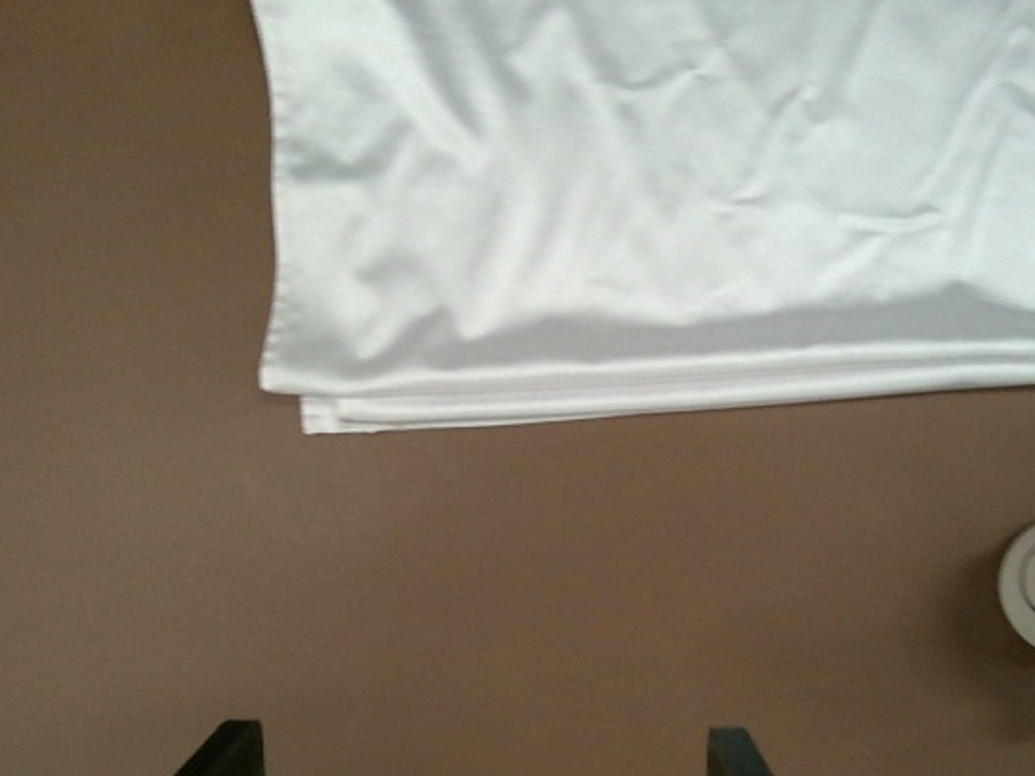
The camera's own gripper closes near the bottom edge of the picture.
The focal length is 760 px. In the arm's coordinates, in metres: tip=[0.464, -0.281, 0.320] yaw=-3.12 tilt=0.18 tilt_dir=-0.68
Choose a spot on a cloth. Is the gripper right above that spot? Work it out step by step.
Cloth: at (556, 209)
Going straight down, the gripper lands at: (589, 586)
Error right in the image ≈ -0.016 m
Error up in the image ≈ 0.242 m
Image right, in the arm's axes = (cos(yaw), sin(yaw)) = (cos(-3.12), sin(-3.12)) = (-1.000, -0.022)
Image up, in the arm's axes = (-sin(yaw), cos(yaw)) = (0.022, -1.000)
Move = error right * image right + error up * image up = -0.016 * (-1.000, -0.022) + 0.242 * (0.022, -1.000) = (0.021, -0.242) m
New position = tip + move = (0.464, -0.281) + (0.021, -0.242) = (0.485, -0.523) m
Length of the move = sqrt(0.021^2 + (-0.242)^2) = 0.243 m
Lined up (within 0.02 m)? 0.243 >= 0.02, so no
